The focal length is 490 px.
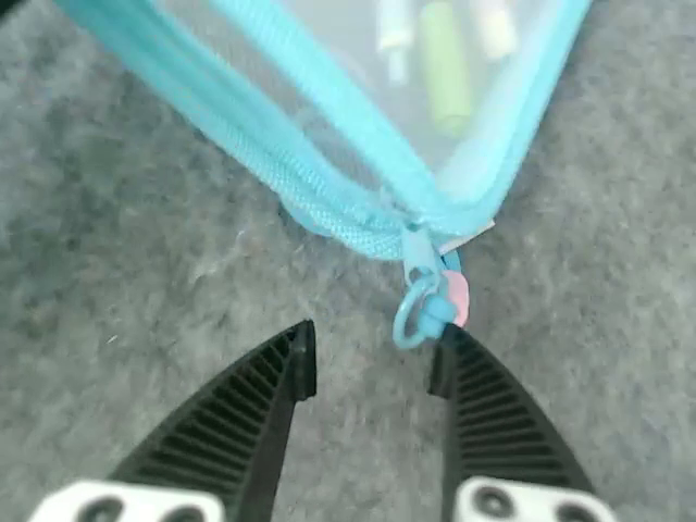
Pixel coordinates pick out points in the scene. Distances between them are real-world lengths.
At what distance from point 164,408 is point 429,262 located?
114 millimetres

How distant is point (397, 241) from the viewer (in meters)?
0.152

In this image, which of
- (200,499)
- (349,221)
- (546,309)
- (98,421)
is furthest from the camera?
(546,309)

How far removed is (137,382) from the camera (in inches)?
7.18

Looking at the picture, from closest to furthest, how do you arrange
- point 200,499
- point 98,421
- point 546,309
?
point 200,499, point 98,421, point 546,309

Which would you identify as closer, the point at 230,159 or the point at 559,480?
the point at 559,480

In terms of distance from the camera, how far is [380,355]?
0.196m

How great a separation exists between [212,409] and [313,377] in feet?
0.114

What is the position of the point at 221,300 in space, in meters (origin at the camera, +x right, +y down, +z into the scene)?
(-0.053, 0.015, 0.188)

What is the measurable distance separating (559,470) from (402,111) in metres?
0.155

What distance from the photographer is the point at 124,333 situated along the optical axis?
18.3 centimetres

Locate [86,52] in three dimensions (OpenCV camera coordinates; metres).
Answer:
(-0.104, -0.080, 0.188)

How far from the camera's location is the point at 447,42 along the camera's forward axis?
208mm

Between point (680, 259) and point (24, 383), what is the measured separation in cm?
27.0

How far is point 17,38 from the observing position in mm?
185

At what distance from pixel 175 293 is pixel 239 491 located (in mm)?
121

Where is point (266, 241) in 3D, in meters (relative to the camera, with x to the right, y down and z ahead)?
(-0.036, -0.008, 0.192)

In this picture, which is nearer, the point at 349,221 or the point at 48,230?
the point at 349,221

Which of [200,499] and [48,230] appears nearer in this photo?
[200,499]

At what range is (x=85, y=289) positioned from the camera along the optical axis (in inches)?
7.17

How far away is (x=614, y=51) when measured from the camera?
0.732 feet

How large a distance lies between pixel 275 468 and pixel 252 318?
93mm

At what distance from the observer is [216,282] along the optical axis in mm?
189
